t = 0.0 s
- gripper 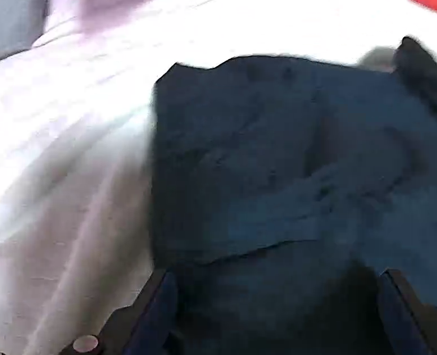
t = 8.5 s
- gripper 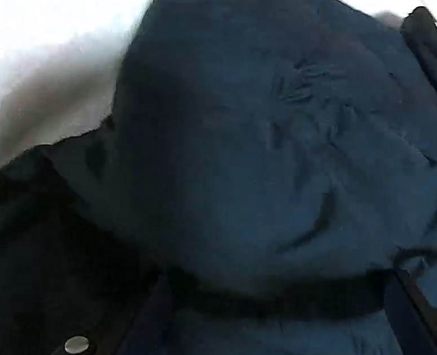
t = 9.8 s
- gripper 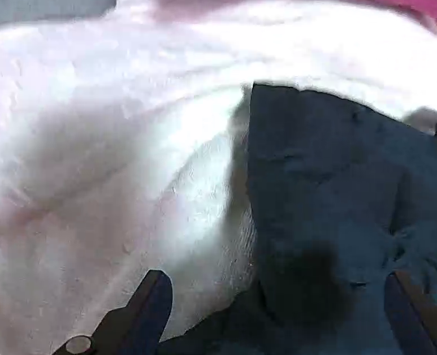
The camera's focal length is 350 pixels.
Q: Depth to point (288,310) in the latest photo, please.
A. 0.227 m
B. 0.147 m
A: B
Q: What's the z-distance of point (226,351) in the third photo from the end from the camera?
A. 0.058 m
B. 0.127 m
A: B
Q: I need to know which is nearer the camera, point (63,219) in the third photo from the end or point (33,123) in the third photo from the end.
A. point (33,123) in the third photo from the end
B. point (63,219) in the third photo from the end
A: B
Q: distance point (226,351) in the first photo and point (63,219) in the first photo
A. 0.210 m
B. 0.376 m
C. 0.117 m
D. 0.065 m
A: C
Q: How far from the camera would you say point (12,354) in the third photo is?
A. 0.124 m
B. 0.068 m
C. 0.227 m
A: A
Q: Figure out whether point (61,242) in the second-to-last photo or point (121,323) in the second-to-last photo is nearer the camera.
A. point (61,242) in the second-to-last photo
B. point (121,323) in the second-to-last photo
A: B
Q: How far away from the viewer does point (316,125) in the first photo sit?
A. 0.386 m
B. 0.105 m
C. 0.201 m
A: C
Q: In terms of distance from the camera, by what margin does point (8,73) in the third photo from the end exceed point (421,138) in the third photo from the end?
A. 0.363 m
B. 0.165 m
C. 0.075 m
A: C
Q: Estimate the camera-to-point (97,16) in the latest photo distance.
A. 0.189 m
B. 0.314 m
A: B
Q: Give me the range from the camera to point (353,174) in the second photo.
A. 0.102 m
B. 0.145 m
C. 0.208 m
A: B
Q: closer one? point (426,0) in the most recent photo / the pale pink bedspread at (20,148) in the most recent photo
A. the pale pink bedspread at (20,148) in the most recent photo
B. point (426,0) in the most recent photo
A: A
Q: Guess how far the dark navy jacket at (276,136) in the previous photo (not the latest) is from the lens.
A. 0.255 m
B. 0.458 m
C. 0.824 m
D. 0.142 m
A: D
